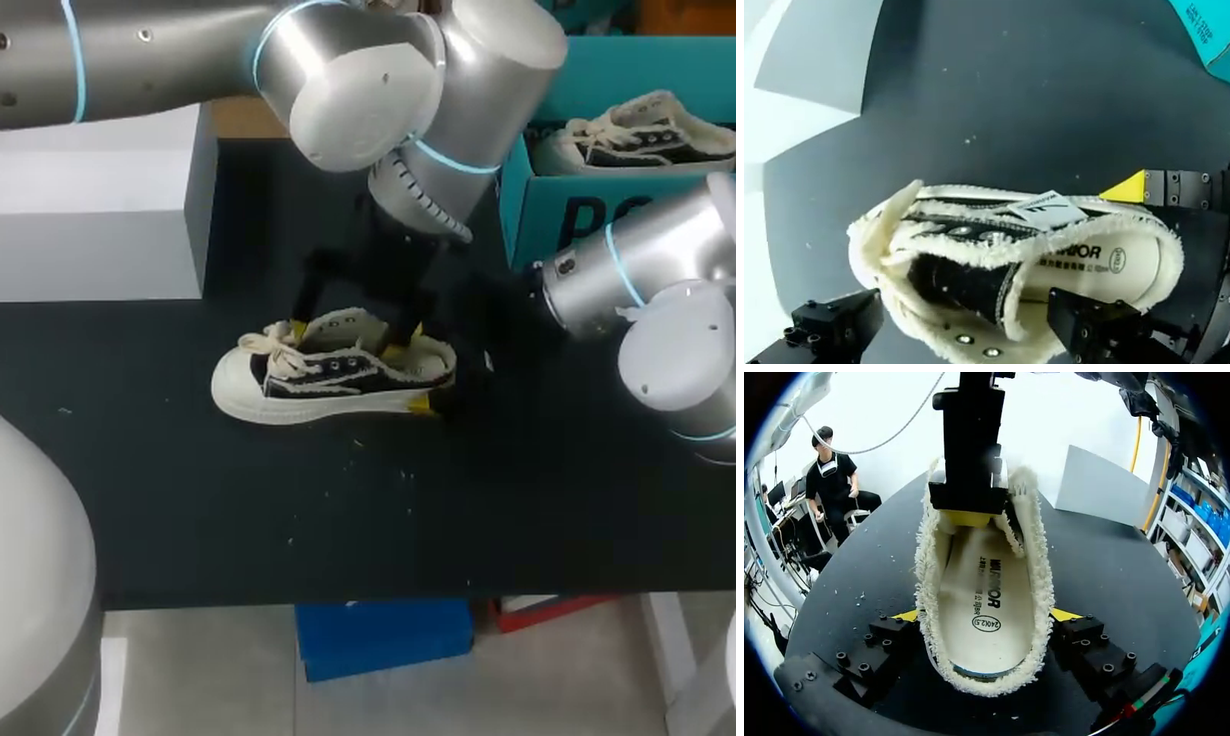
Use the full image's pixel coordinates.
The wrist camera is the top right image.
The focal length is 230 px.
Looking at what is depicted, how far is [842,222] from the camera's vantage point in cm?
23.7

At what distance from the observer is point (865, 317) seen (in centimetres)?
7.5

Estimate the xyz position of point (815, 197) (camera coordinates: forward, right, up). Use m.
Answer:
(0.259, -0.243, -0.014)

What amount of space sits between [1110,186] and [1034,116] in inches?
3.19

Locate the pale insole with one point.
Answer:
(1121,261)

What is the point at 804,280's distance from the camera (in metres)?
0.273

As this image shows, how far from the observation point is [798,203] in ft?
0.904

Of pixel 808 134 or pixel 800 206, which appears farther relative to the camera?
pixel 800 206

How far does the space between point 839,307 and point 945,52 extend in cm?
23.1

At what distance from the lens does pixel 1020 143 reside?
0.592 ft

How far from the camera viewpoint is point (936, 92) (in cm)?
20.5

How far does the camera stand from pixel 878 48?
9.29 inches

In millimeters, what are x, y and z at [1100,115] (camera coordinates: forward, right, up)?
(163, 91, 56)

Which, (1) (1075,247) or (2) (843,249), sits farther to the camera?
(2) (843,249)

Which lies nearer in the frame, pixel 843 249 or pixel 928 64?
pixel 928 64

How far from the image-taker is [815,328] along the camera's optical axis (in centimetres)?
5.1

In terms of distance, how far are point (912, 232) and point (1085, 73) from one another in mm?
181

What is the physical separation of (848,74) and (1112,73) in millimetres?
270
